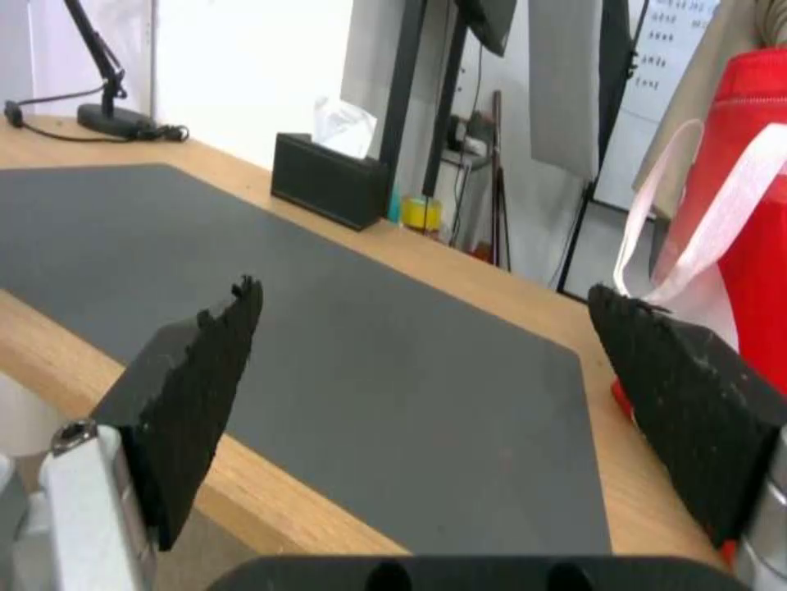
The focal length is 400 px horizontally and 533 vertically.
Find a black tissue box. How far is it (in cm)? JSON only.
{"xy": [343, 187], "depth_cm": 76.9}
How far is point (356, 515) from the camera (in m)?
0.274
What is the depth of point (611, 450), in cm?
41.5
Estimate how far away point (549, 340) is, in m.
0.591
